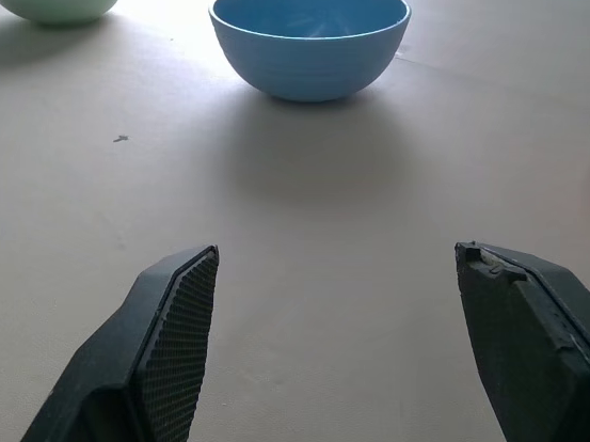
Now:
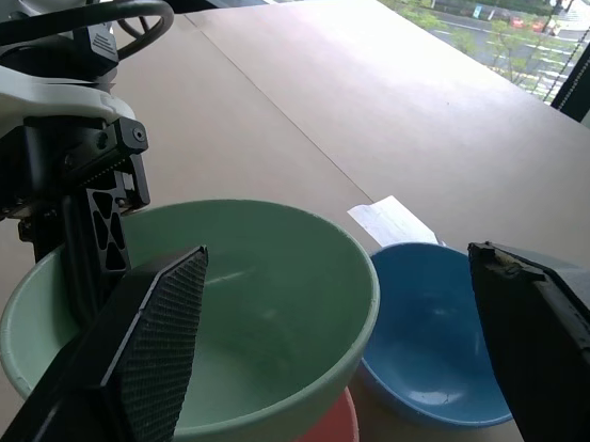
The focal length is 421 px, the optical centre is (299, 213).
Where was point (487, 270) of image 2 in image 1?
on the gripper
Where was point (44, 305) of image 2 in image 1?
out of view
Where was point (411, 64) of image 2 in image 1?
out of view
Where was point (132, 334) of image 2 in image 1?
on the gripper
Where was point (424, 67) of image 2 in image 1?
out of view
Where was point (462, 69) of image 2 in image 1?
out of view
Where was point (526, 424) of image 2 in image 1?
on the gripper
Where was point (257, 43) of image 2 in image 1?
out of view
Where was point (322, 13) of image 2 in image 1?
out of view
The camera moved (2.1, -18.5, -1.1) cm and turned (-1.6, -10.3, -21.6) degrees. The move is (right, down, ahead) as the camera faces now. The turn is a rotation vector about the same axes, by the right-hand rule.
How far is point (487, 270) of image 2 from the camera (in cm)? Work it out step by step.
Match in image 1: it moves with the camera, so can't triangulate
Depth ≈ 8.9 cm
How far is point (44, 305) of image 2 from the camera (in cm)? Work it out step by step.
Match in image 1: out of view, so can't triangulate
Depth ≈ 15.2 cm
